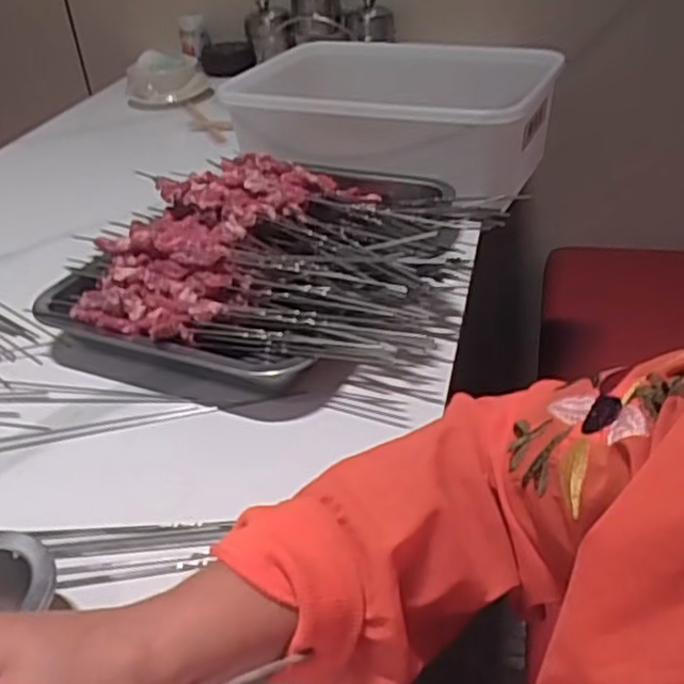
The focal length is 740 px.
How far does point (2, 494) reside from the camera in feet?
1.60

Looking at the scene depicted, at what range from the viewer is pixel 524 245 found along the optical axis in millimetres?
1432

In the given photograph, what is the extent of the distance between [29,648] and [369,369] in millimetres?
334

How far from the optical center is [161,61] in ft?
4.41

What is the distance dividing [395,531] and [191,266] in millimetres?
330

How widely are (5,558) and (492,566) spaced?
24.7cm

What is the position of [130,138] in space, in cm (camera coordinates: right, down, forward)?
(-32.2, -31.1, 114.0)

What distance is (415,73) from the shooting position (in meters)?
1.06

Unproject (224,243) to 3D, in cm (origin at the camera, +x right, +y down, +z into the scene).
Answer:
(-9.8, -8.2, 61.9)

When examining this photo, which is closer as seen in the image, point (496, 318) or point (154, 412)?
point (154, 412)

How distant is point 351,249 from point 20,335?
0.31 meters

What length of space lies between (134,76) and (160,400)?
1020 millimetres

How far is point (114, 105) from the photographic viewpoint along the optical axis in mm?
1309

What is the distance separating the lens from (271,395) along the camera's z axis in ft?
1.80

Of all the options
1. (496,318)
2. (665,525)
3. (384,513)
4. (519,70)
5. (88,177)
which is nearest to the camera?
(665,525)

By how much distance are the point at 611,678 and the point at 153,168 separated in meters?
1.07

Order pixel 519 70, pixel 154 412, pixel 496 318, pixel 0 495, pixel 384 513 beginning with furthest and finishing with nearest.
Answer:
pixel 496 318
pixel 519 70
pixel 154 412
pixel 0 495
pixel 384 513

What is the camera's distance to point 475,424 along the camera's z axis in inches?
14.75

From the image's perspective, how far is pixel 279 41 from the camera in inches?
60.36

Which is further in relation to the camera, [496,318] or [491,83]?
[496,318]

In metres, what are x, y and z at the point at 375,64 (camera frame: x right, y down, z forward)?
(0.047, -0.394, 1.054)

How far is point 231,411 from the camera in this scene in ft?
1.77

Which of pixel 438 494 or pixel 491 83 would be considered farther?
pixel 491 83
